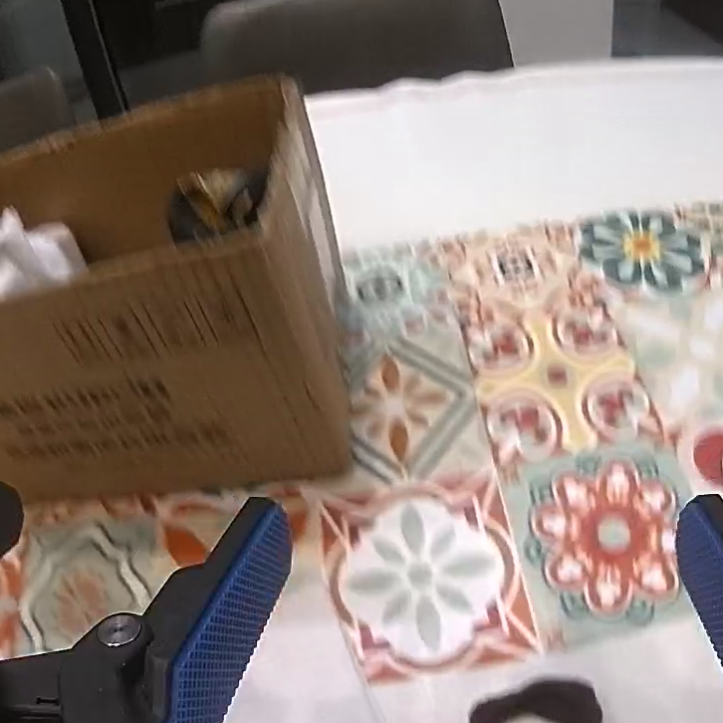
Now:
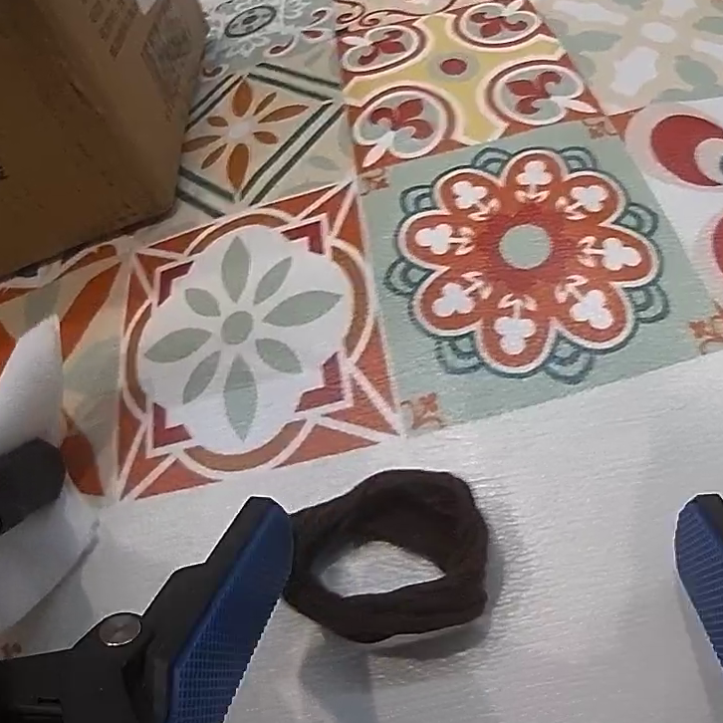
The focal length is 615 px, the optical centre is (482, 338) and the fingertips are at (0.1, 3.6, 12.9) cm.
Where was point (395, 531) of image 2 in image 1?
[543, 709]
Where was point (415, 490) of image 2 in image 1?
[557, 689]
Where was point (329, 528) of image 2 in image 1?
[502, 708]
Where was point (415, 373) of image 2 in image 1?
[548, 615]
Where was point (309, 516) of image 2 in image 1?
[492, 703]
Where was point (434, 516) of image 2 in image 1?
[568, 703]
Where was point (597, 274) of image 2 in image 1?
[658, 554]
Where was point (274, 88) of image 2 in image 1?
[415, 369]
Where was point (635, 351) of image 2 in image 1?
[680, 604]
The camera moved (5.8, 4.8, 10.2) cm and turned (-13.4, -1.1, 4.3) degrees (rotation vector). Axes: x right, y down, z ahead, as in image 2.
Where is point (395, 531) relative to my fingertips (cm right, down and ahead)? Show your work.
Same point in image 1: (543, 709)
Lens distortion: too large to triangulate
Estimated depth ≈ 13.9 cm
Right of the camera = (x - centre x) × depth / focal length = (395 - 482) × 13.9 / 615 = -2.0 cm
Down from the camera = (y - centre y) × depth / focal length = (531 - 338) × 13.9 / 615 = 4.4 cm
From the fingertips = (right, down, depth) - fingertips = (-2.0, 4.4, 13.9) - (0.1, 3.6, 12.9) = (-2.1, 0.8, 1.0) cm
Is that point where the fingertips would close? maybe
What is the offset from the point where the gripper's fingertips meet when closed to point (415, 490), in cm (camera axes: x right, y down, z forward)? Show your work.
Same point in image 1: (557, 689)
Lens distortion: too large to triangulate
Estimated depth ≈ 13.5 cm
Right of the camera = (x - centre x) × depth / focal length = (415 - 482) × 13.5 / 615 = -1.5 cm
Down from the camera = (y - centre y) × depth / focal length = (490 - 338) × 13.5 / 615 = 3.3 cm
From the fingertips = (right, down, depth) - fingertips = (-1.5, 3.3, 13.5) - (0.1, 3.6, 12.9) = (-1.6, -0.3, 0.6) cm
Is that point where the fingertips would close? maybe
